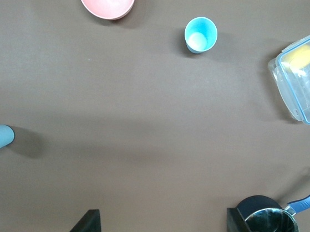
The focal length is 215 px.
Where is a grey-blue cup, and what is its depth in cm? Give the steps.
Location: (5, 136)
Endpoints: (7, 125), (7, 145)
Apparent span = 145 - 125 = 20 px
Real span: about 5.6 cm
Distance from the camera = focal length * real span / apparent span = 215 * 5.6 / 20 = 60.2 cm
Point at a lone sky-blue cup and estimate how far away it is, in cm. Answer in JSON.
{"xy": [200, 34], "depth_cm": 55.1}
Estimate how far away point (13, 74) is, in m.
0.57
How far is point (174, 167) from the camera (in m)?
0.63
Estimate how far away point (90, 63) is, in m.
0.57
